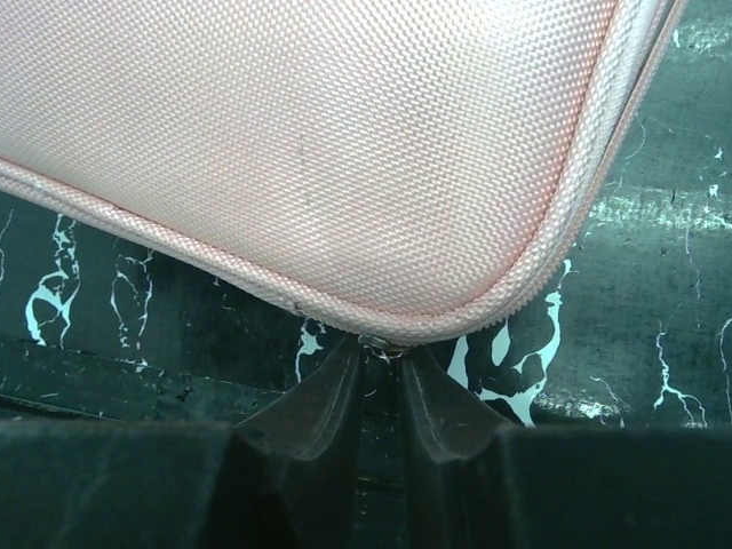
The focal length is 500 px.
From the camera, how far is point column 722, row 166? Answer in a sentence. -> The distance between the lens and point column 722, row 166 is 17.5 cm.
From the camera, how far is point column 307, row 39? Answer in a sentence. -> The distance between the lens and point column 307, row 39 is 10.1 cm.
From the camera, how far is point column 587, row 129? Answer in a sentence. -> The distance between the lens and point column 587, row 129 is 9.2 cm.
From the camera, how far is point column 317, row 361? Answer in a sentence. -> The distance between the lens and point column 317, row 361 is 21.0 cm.
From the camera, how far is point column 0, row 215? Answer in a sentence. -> The distance between the lens and point column 0, row 215 is 25.4 cm.
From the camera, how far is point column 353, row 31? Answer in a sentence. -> The distance between the lens and point column 353, row 31 is 9.8 cm.
